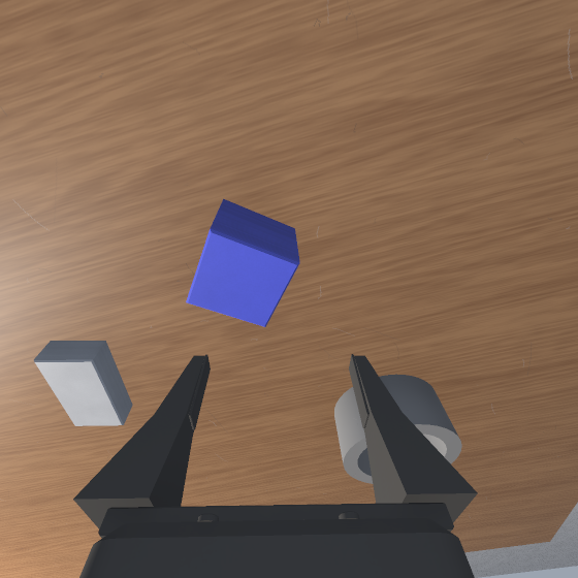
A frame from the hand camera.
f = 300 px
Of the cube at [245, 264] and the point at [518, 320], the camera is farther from the point at [518, 320].
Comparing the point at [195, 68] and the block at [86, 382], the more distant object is the block at [86, 382].
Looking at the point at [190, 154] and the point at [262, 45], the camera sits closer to the point at [262, 45].
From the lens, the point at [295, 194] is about 6.9 inches away.
